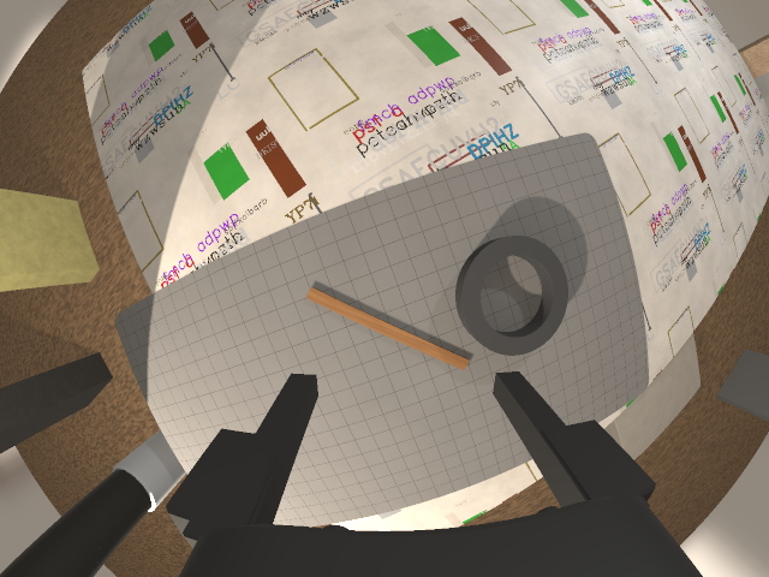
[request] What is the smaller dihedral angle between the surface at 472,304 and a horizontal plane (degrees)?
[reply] 0
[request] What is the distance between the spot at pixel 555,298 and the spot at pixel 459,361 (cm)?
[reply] 11.1
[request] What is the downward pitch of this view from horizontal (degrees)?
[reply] 85
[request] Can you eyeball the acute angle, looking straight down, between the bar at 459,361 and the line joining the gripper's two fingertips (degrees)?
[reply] 25
